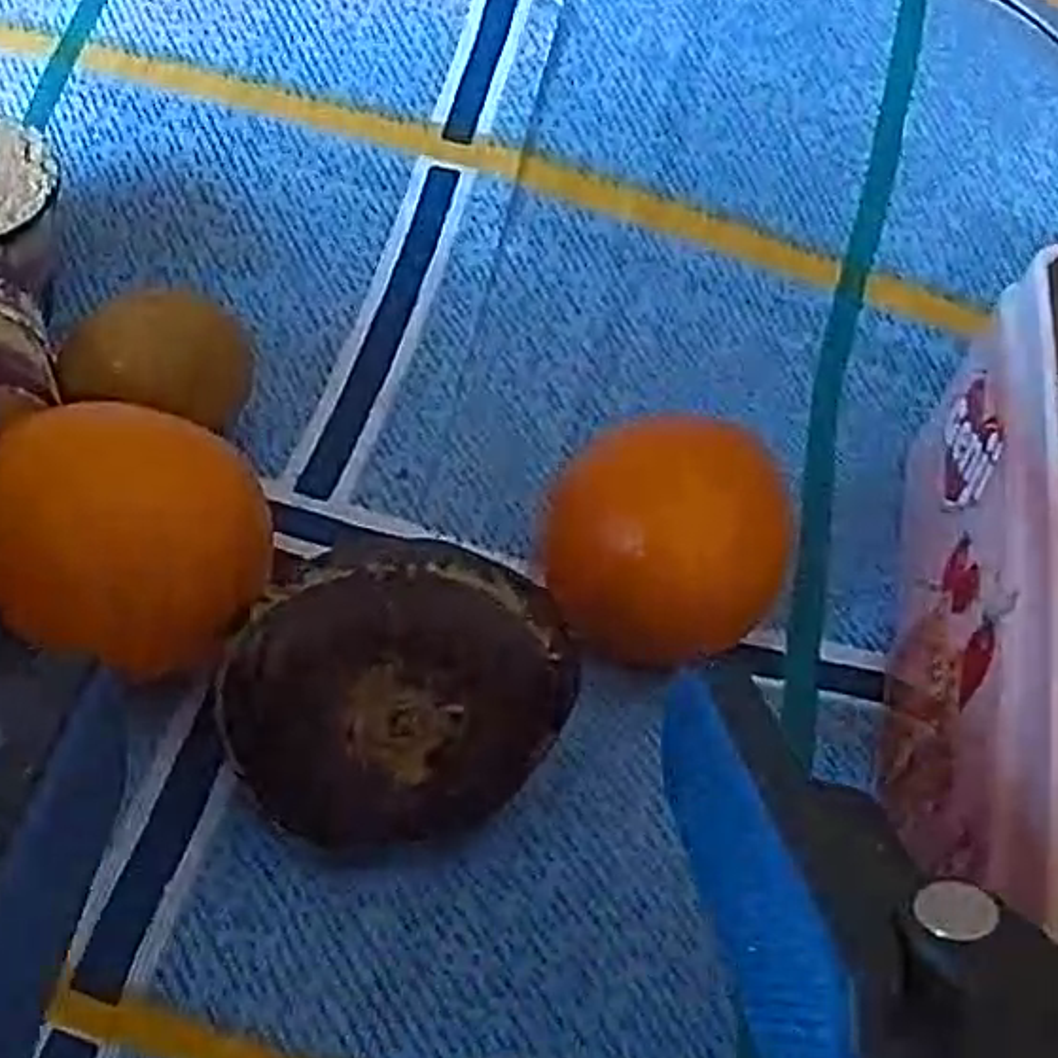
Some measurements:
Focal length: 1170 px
teleop here, will the dark brown fruit at <398, 682> fit between the pads at 3 inches open?
A) No
B) Yes
B) Yes
Estimate how far the dark brown fruit at <398, 682> lies from the blue checked cloth at <525, 118> in the physical scene.
A) 17 inches
B) 5 inches
C) 9 inches
B) 5 inches
How far away from the viewer does the blue checked cloth sit?
A) 5 inches
B) 8 inches
B) 8 inches
